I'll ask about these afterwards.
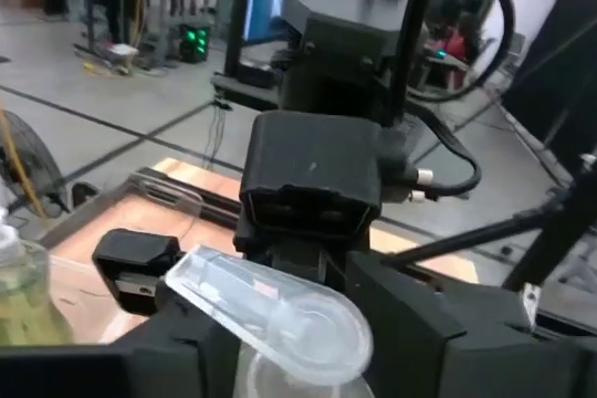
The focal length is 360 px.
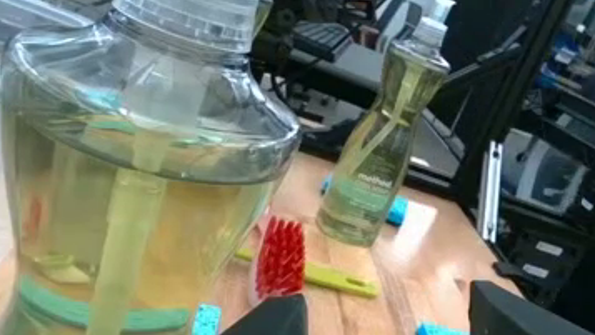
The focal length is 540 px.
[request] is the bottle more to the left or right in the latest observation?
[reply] left
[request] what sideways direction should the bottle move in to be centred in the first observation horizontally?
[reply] right
